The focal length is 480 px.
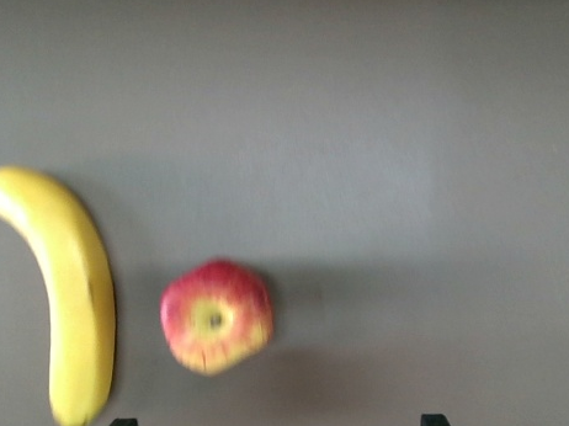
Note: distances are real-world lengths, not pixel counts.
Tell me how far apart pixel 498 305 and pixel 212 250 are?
20.9cm

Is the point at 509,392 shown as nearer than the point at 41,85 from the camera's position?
Yes

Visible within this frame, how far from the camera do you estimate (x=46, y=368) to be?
347 millimetres

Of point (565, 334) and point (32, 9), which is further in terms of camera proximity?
point (32, 9)

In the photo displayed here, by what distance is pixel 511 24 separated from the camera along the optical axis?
338mm

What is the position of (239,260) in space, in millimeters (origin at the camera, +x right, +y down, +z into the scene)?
(-32, 34, 342)

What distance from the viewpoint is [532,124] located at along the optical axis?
33.4 cm

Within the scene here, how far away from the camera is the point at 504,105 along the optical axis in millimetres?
336

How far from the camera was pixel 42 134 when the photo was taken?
1.152 ft

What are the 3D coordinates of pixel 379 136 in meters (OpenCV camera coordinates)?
(0.068, -0.054, 0.340)

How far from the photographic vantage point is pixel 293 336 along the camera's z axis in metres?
0.338

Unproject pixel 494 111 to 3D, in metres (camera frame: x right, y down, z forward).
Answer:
(0.150, -0.072, 0.336)

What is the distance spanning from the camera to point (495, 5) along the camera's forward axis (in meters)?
0.339

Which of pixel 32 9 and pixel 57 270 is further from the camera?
pixel 32 9

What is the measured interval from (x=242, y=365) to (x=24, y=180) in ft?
0.632

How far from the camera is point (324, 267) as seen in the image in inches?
13.33

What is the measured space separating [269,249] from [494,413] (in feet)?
0.666

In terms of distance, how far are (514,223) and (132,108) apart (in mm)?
284

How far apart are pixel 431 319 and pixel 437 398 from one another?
0.191ft

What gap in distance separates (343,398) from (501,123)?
0.747 ft

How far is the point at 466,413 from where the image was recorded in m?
0.330
